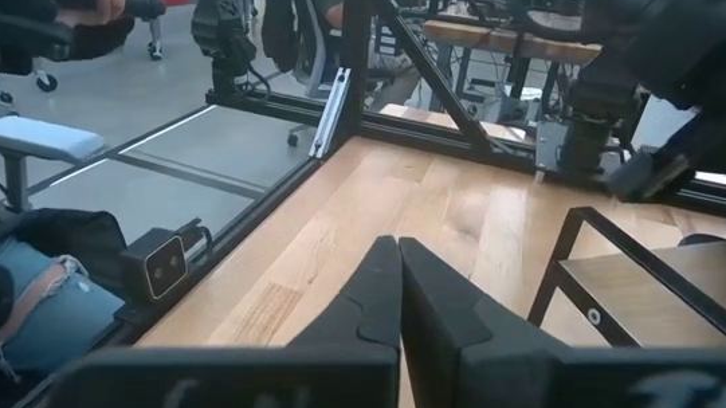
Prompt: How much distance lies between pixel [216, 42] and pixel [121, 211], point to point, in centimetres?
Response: 158.1 centimetres.

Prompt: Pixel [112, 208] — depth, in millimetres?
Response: 2027 millimetres.

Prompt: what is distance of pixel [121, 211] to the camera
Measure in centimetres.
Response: 200.9 centimetres.

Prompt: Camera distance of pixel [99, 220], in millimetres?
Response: 836 millimetres.

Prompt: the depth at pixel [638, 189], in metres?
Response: 0.266 metres.

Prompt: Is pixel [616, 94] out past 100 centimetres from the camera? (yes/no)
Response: No.

